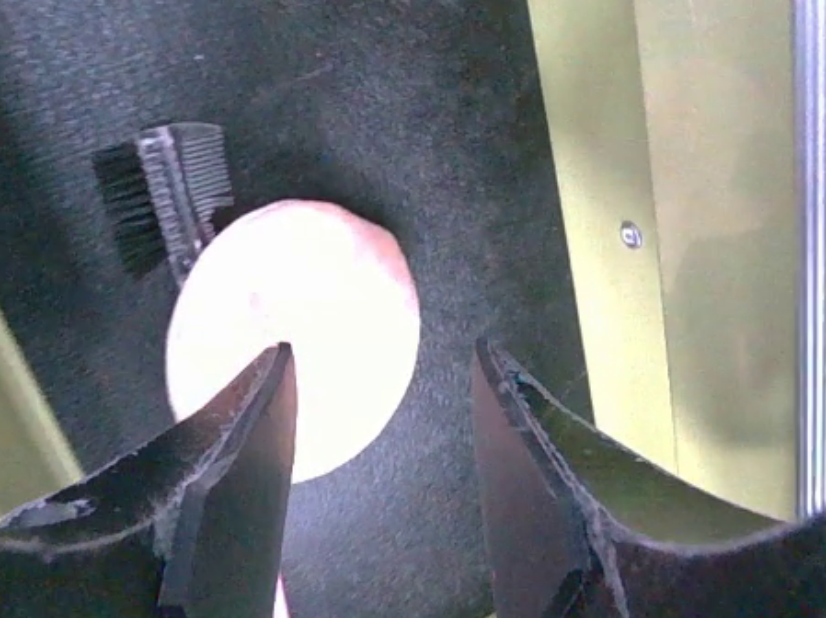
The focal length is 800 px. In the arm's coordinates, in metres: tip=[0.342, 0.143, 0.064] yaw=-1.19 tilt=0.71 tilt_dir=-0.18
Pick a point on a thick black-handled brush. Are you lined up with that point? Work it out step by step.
Thick black-handled brush: pixel (164, 186)
Where the gripper would land if lowered straight down: (345, 327)
Error right in the image: about -0.033 m
Error up in the image: about 0.030 m
Image right, in the arm's axes = (cos(yaw), sin(yaw)) = (cos(-1.19), sin(-1.19)) = (0.372, -0.928)
Image up, in the arm's axes = (-sin(yaw), cos(yaw)) = (0.928, 0.372)
Move = error right * image right + error up * image up = -0.033 * (0.372, -0.928) + 0.030 * (0.928, 0.372) = (0.016, 0.042) m
Goal = tip + move = (0.342, 0.143) + (0.016, 0.042) = (0.358, 0.185) m
Distance to move = sqrt(0.016^2 + 0.042^2) = 0.045 m
Lined up (within 0.02 m)? 0.045 >= 0.02, so no
